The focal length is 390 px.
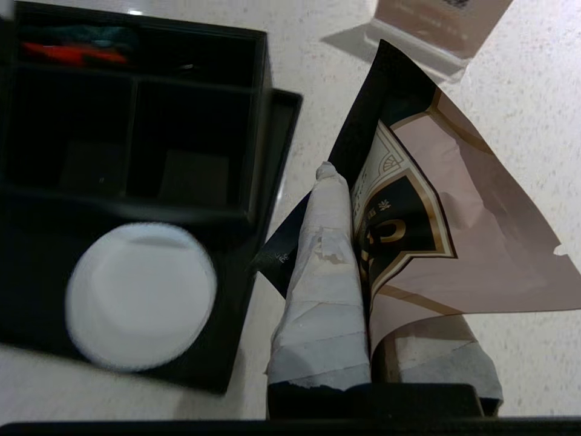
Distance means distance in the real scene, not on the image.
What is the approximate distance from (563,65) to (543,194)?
0.14 metres

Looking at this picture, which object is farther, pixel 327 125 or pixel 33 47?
pixel 327 125

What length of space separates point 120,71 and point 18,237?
157mm

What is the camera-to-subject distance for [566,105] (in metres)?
0.34

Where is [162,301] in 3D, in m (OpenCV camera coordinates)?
(-0.095, 0.062, 0.300)

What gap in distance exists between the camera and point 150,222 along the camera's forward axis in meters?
0.30

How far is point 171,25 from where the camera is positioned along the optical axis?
0.26 meters

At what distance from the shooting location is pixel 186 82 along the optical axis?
26.1cm

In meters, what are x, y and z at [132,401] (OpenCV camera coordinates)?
(-0.113, 0.132, 0.290)

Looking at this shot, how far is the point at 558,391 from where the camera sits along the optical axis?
0.28 metres

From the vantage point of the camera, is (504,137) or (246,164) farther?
(504,137)

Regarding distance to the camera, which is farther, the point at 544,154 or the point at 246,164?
the point at 544,154

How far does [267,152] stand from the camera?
322mm

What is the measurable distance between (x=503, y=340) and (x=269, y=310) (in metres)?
0.19

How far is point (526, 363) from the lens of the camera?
28.7cm

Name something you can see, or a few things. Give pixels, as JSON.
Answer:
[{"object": "sachet", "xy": [445, 242]}]

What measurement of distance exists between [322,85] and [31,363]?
1.039ft

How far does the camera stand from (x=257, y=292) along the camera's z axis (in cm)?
30.5
